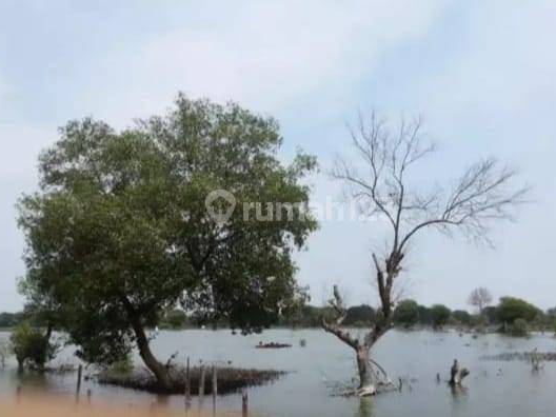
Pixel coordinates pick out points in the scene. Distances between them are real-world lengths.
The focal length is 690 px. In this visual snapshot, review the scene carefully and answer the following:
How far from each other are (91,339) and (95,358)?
834 mm

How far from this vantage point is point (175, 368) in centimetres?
3359

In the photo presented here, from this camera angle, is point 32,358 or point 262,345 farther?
point 262,345

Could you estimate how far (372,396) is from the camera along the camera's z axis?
27326mm

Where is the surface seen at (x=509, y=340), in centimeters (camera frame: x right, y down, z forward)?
(2501, 1431, 7357)

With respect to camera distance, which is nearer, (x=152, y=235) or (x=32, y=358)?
(x=152, y=235)

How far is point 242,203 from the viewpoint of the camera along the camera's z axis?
25637 mm

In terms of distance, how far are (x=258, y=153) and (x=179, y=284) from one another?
20.1 feet

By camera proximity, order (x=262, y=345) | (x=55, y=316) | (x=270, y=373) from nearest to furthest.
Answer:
(x=55, y=316) < (x=270, y=373) < (x=262, y=345)

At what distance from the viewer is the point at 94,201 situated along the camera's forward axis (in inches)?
1002

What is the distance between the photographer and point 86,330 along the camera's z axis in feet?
90.6

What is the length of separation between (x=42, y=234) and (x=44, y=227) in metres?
0.29

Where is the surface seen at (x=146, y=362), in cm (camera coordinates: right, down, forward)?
(-543, 640, 2868)

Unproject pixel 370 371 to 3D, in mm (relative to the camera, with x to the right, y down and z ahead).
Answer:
(3794, 6701, 28185)

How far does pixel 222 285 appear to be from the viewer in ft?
89.4

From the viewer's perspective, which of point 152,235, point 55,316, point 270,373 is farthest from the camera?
point 270,373

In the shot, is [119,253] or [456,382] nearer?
[119,253]

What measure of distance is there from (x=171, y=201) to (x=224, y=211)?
6.64 feet

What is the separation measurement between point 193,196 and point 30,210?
22.6ft

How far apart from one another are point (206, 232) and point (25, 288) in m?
11.3

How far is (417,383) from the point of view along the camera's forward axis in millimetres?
31861

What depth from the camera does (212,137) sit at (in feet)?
89.7

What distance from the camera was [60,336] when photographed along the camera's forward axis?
3830 centimetres
